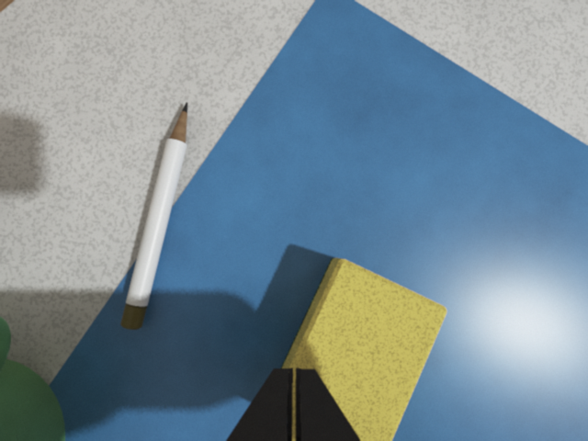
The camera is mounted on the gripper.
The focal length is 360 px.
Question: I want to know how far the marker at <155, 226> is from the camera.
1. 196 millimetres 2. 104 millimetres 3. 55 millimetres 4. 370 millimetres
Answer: 1

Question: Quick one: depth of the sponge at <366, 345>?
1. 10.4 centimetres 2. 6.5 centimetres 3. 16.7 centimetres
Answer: 3

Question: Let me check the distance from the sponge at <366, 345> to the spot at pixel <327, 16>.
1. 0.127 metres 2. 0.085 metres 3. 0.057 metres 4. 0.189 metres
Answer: 4

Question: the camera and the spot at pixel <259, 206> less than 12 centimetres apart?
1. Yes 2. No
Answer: 2

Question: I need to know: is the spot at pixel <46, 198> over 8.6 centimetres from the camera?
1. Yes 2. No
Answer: 1

